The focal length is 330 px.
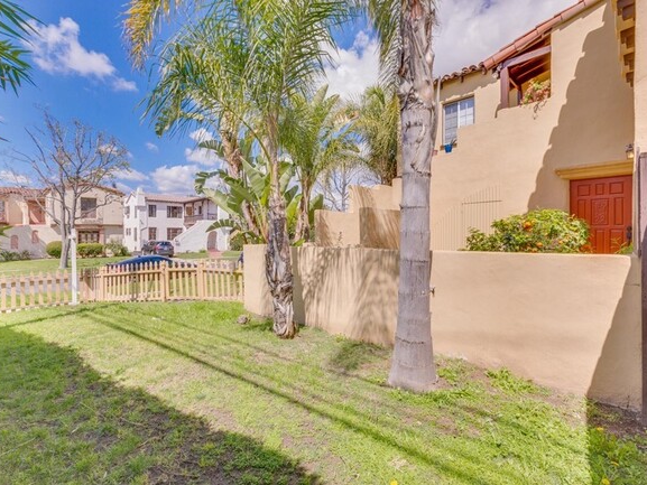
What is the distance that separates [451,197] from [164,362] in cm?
795

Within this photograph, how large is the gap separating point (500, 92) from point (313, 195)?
685 centimetres

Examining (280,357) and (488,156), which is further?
(488,156)

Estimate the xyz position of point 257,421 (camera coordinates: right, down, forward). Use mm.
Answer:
(-728, 1961, 3568)

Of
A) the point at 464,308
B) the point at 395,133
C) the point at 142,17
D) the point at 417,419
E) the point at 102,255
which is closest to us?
the point at 417,419

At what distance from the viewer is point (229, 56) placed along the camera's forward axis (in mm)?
6017

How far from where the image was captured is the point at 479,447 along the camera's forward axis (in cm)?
304

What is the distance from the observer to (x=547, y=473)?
2.76 metres

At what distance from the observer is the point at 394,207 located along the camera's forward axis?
11.1 meters

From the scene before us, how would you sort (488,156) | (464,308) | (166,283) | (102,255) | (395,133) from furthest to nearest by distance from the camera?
(102,255)
(395,133)
(166,283)
(488,156)
(464,308)

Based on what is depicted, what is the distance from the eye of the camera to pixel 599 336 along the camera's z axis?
392 centimetres

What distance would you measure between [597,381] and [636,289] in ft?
3.85

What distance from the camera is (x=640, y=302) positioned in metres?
3.67

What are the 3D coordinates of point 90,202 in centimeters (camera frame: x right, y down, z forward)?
(-2792, -483, 3845)

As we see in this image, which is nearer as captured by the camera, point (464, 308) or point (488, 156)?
point (464, 308)

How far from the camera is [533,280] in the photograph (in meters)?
4.43

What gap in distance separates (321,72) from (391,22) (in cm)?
144

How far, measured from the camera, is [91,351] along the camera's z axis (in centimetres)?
585

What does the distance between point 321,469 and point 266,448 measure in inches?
23.9

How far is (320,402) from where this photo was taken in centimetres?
393

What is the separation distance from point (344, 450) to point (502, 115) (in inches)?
330

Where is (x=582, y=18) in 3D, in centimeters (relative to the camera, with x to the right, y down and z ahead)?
(555, -481, 719)

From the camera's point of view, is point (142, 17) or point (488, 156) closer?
point (142, 17)
